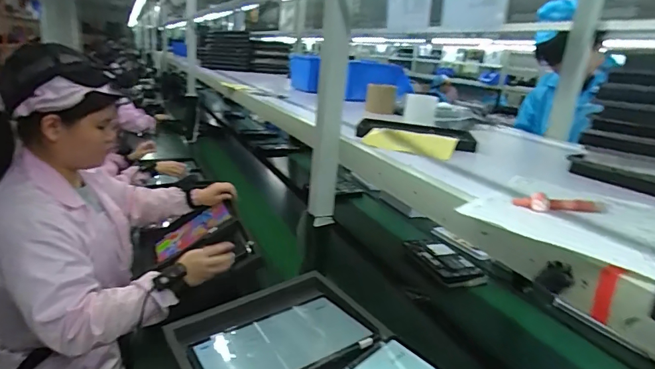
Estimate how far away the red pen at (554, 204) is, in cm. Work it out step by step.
Opposite edges: (511, 202), (602, 204)
Real span across the view ≈ 11.6 cm
Span in the image = √((602 - 511)² + (204 - 202)²) = 91 px
Focal length ≈ 420 px
Depth = focal length · real span / span in the image = 420 · 11.6 / 91 = 53.5 cm
